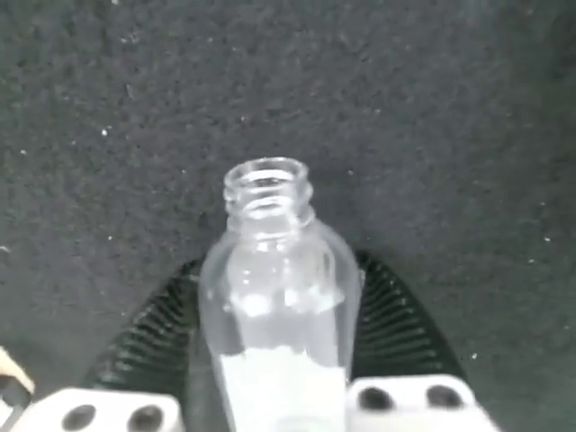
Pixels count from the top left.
The depth of the surface at x=562, y=349 is 5.4 inches.
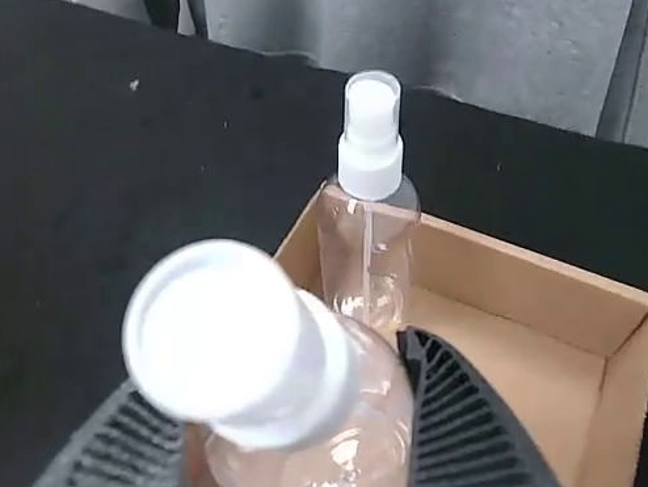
The depth of the surface at x=483, y=154 is 13.7 inches.
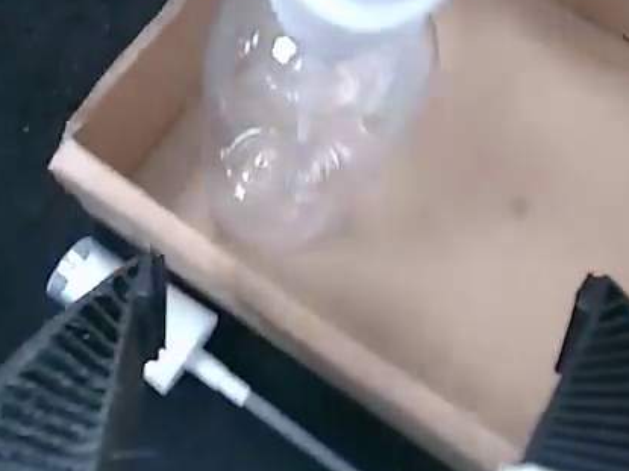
The depth of the surface at x=71, y=64 is 8.4 inches.
